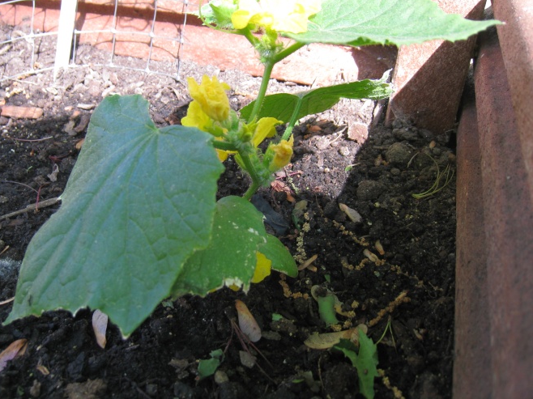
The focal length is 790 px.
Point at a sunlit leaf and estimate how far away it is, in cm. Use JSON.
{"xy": [384, 16], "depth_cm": 48.9}
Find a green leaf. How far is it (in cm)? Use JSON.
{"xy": [123, 218], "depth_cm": 41.8}
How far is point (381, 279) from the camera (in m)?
0.53
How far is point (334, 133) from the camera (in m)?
0.66
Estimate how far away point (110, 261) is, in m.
0.41
